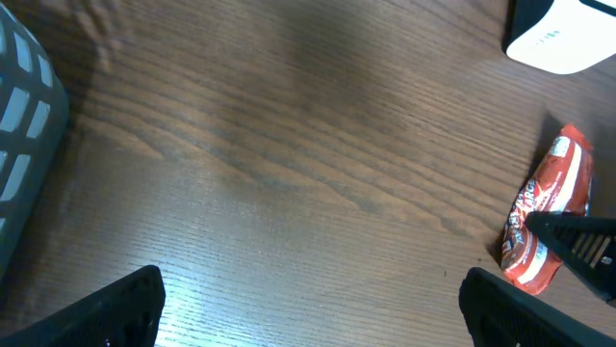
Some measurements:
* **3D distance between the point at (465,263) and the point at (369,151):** 13.8 cm.
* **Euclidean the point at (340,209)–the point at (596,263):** 21.0 cm.
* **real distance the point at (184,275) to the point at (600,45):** 40.6 cm.
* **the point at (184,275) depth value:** 23.4 cm.
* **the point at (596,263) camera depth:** 24.9 cm.
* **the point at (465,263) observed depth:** 28.8 cm.
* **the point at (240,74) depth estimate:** 25.3 cm.
